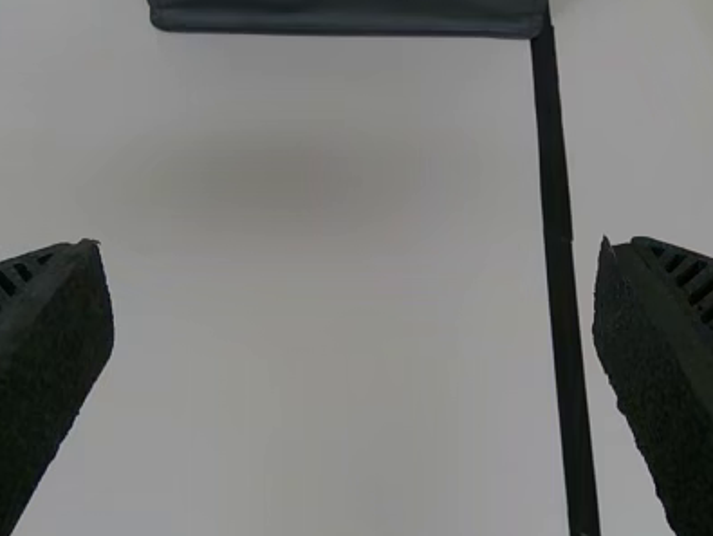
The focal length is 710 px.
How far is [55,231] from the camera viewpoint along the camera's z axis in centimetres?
48.2

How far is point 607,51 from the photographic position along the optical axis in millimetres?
515

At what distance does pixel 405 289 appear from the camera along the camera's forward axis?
1.494 feet

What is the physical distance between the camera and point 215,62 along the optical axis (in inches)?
20.63

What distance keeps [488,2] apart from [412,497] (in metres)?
0.339

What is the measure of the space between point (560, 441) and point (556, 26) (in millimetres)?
309

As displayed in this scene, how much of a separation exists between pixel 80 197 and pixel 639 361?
45.7 centimetres

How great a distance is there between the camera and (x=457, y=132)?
49.4cm

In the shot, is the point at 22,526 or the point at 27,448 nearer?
the point at 27,448

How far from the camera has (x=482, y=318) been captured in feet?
1.466

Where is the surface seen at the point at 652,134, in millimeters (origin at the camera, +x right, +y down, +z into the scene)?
(212, -95, 488)

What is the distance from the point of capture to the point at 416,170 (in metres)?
0.485

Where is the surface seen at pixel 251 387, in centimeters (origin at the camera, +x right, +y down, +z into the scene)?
(-6.2, 7.1, 43.9)

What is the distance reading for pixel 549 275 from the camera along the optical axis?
455 millimetres

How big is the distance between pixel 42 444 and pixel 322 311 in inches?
14.08

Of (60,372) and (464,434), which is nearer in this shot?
(60,372)

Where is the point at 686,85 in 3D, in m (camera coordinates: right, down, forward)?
(0.245, -0.135, 0.502)

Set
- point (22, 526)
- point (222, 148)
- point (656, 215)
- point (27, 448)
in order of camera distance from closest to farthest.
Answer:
point (27, 448) → point (22, 526) → point (656, 215) → point (222, 148)

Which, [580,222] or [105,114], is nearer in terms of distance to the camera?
[580,222]

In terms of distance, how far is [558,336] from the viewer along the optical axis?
0.440 meters

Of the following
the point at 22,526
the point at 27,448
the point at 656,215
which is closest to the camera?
the point at 27,448

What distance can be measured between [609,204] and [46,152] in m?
0.391

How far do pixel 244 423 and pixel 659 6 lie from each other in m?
0.435
